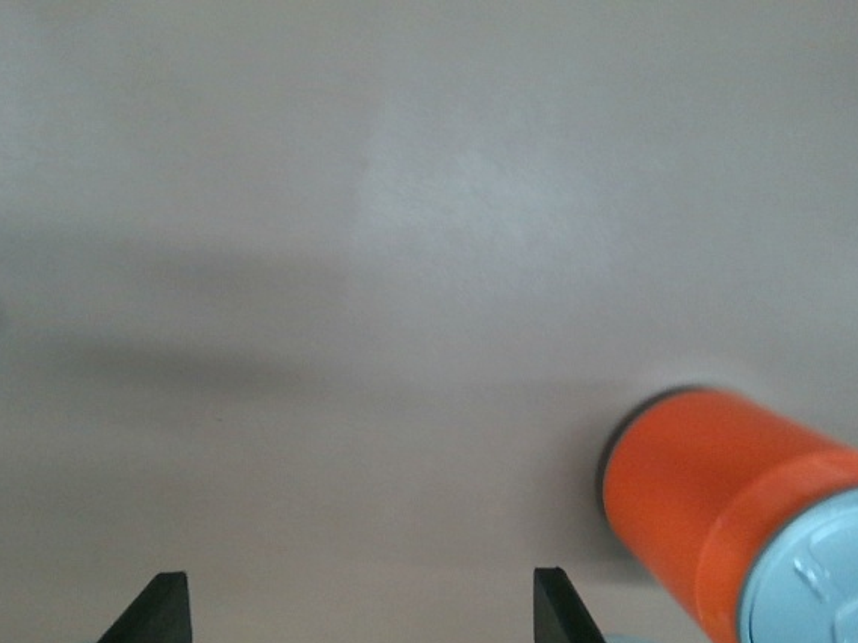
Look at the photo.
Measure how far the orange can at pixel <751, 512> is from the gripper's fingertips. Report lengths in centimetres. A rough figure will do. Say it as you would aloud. thirty-three centimetres
